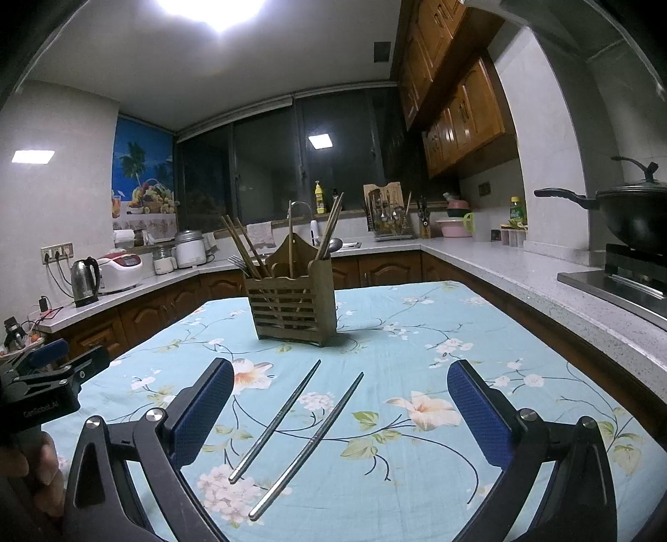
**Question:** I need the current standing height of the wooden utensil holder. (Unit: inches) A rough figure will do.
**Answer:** 5

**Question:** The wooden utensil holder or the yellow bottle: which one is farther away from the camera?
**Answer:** yellow bottle

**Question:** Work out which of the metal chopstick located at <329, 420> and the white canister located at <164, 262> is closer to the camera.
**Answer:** metal chopstick

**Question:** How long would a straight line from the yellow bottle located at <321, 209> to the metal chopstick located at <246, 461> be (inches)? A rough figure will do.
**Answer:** 75

